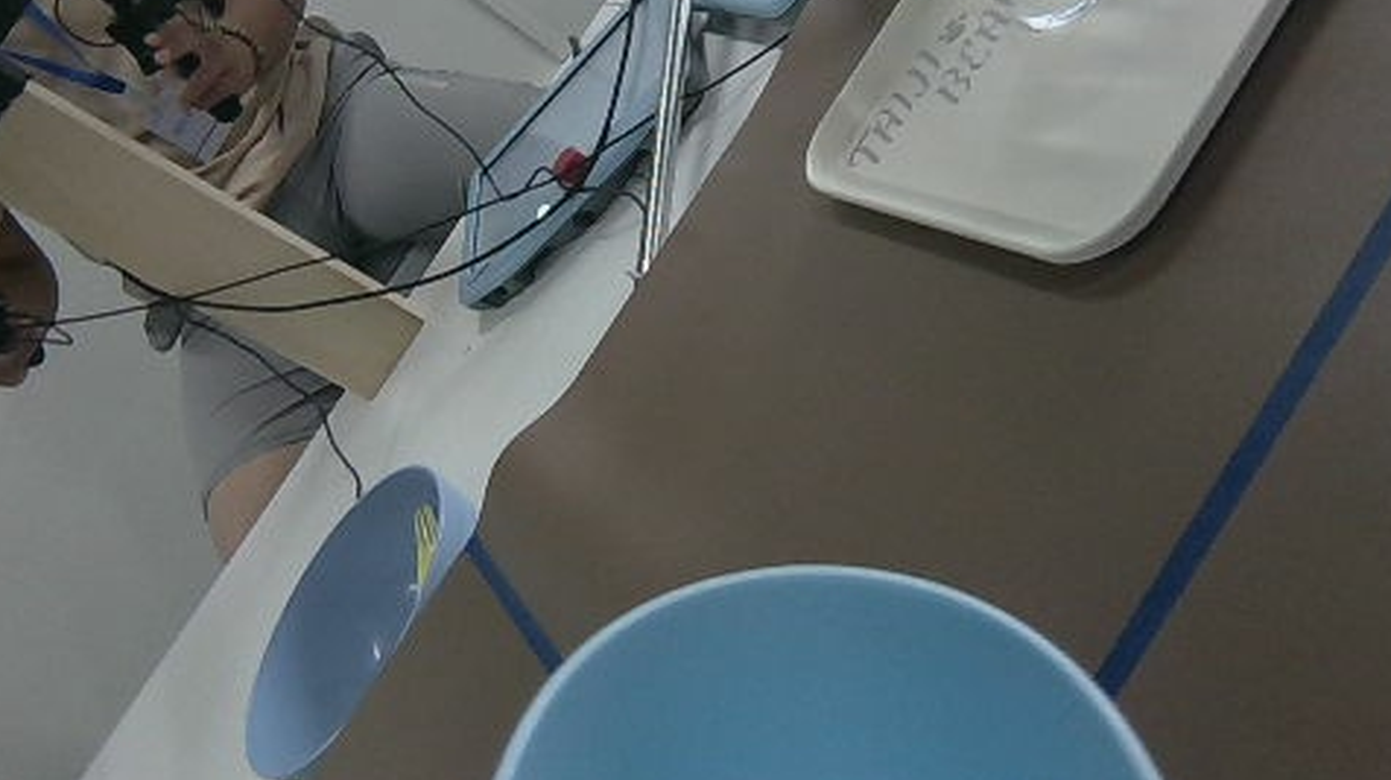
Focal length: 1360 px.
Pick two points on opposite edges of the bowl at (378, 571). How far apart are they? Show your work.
Real size ~ 19.5 cm
Edge pixels: (249, 763), (440, 476)
Size in the image = sqrt((440 - 249)**2 + (763 - 476)**2) = 345 px
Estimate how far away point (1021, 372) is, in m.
0.455
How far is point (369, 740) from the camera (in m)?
0.674
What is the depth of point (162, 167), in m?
1.169
